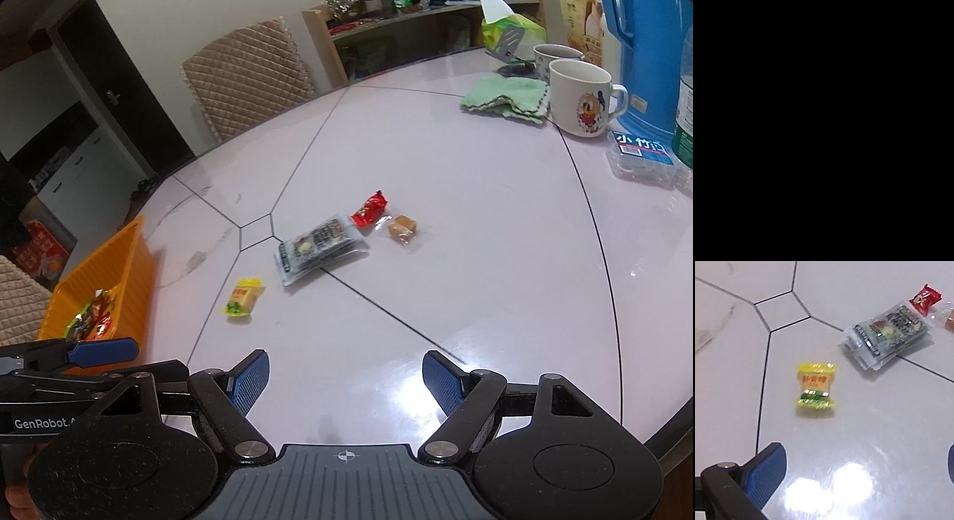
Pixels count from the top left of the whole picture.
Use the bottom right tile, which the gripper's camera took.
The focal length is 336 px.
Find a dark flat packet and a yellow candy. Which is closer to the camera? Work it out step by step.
Dark flat packet: pixel (893, 331), depth ≈ 30.2 cm
Yellow candy: pixel (815, 389), depth ≈ 26.5 cm
Comparison: 26.5 < 30.2
Closer to the camera: yellow candy
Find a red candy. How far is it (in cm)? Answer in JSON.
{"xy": [925, 299], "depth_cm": 34.6}
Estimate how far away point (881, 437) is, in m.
0.264
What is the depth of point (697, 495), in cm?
8.6
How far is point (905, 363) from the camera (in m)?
0.313
